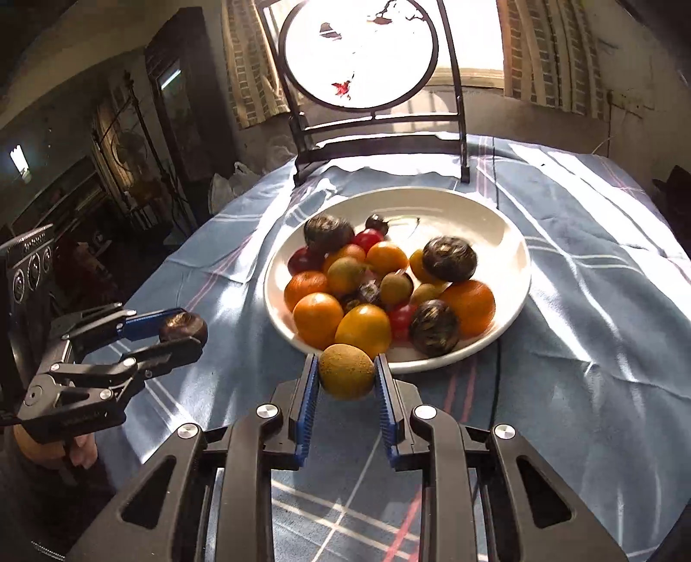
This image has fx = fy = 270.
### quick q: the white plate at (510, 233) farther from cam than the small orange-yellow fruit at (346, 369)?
Yes

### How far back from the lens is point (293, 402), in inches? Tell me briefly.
Point (293, 402) is at a depth of 3.5 inches.

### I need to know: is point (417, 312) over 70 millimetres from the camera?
Yes

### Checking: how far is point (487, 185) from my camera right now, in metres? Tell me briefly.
Point (487, 185) is at a depth of 0.370 metres.

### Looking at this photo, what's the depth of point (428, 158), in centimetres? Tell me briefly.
From where the picture was taken, point (428, 158) is about 49.8 centimetres away.

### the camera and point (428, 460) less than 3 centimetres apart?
No

